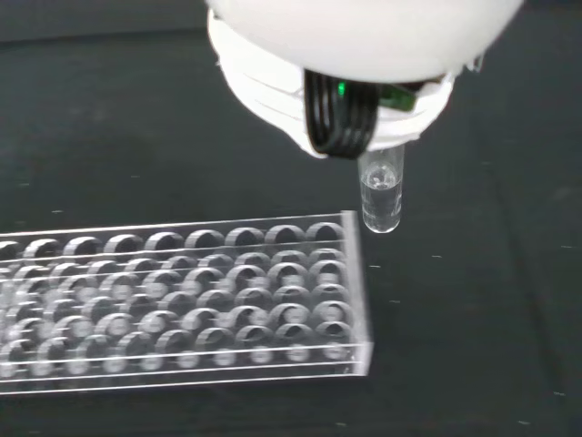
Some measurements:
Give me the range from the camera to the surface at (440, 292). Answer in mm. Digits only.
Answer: 375
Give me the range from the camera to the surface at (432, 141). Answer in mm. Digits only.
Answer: 434
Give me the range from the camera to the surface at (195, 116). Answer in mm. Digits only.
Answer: 455
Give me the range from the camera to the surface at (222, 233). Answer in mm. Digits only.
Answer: 397
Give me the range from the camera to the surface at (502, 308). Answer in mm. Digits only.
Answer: 368
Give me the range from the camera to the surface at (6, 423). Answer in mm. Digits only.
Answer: 346
